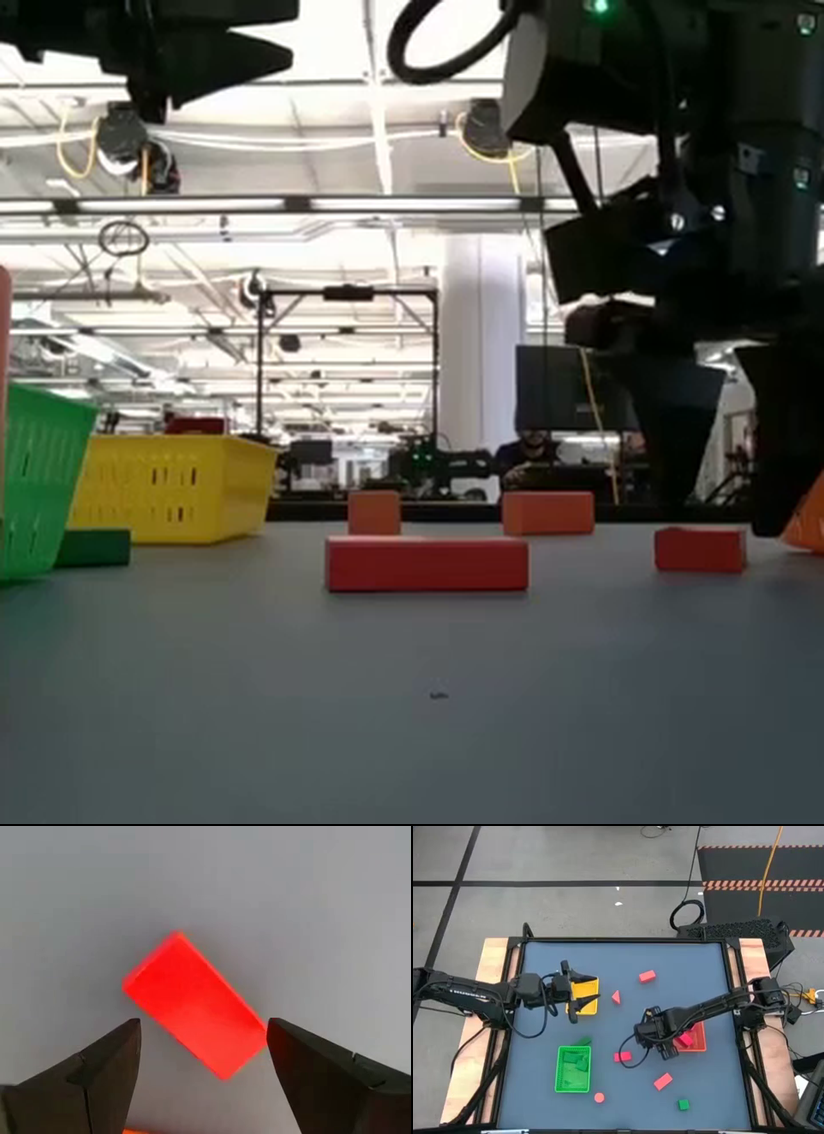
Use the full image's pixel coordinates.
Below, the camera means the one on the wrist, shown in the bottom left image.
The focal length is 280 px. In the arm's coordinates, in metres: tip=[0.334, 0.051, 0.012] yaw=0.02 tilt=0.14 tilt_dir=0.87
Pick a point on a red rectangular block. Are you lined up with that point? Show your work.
Red rectangular block: pixel (193, 1007)
Spot straight below the gripper: (202, 1026)
Error right in the picture ≈ -0.004 m
Error up in the picture ≈ 0.009 m
Picture right, in the arm's axes = (cos(yaw), sin(yaw)) = (cos(0.02), sin(0.02)) = (1.000, 0.020)
Picture up, in the arm's axes = (-sin(yaw), cos(yaw)) = (-0.020, 1.000)
Move = error right · picture right + error up · picture up = -0.004 · (1.000, 0.020) + 0.009 · (-0.020, 1.000) = (-0.004, 0.009) m
Target = tip + move = (0.334, 0.051) + (-0.004, 0.009) = (0.330, 0.060) m
Distance to move = √((-0.004)² + 0.009²) = 0.010 m
Lined up (within 0.02 m)? 0.010 < 0.02, so yes
